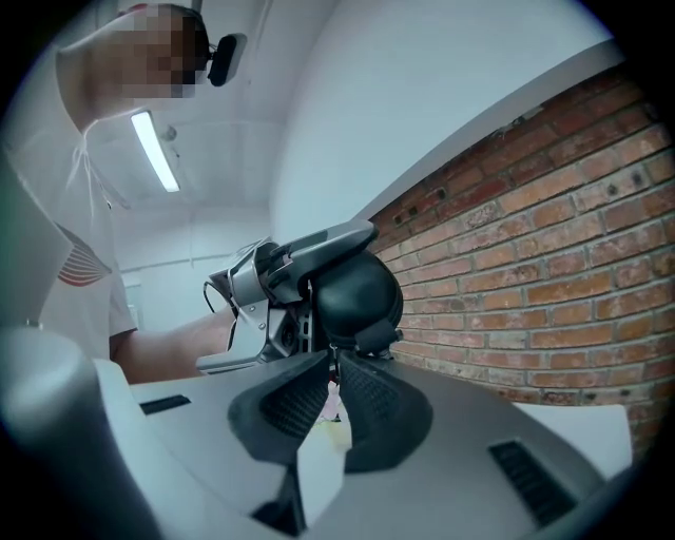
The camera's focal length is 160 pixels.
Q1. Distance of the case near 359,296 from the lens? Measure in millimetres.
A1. Estimated at 116 mm.

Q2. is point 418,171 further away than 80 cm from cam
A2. no

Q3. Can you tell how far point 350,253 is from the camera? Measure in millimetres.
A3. Roughly 132 mm.

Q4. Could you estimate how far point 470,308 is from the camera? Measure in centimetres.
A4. It's about 38.6 cm away.

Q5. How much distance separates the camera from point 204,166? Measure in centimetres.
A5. 162.7 cm from the camera.

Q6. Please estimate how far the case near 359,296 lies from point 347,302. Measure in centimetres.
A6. 0.9 cm or so.

